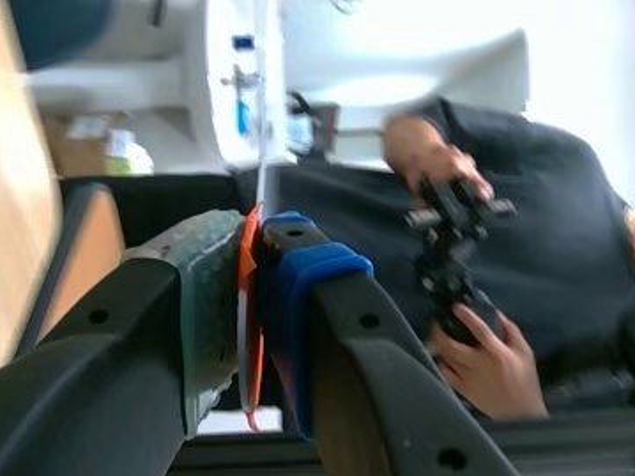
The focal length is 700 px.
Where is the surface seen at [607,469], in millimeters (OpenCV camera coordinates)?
(327, 262, 782)

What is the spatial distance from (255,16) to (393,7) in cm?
50.1

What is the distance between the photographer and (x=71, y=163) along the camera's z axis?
202.1 centimetres

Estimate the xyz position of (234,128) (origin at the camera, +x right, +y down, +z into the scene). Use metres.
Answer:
(-0.284, -0.376, 2.367)

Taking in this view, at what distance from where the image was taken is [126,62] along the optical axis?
2258 millimetres

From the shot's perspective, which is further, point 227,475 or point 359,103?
point 359,103

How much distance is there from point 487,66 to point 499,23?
0.762 feet

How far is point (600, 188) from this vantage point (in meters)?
1.056

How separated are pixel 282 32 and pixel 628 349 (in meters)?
2.013

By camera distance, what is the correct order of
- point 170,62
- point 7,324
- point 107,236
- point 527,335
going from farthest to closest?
point 170,62 → point 527,335 → point 107,236 → point 7,324

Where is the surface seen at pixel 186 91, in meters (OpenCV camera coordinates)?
(-0.416, -0.467, 2.195)

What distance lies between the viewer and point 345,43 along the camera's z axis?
8.913 feet

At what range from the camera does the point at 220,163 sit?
225.5 cm

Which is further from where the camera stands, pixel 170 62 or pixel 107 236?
pixel 170 62

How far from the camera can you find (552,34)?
8.105ft

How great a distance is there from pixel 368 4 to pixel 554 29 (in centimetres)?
67.5

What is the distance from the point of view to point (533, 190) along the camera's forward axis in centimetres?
101.2

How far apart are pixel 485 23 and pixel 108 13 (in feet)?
7.537

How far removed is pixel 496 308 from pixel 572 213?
7.59 inches

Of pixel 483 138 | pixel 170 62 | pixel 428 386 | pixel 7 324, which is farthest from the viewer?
pixel 170 62

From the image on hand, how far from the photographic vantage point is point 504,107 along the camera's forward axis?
8.736ft

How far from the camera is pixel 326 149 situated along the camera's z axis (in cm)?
286.9
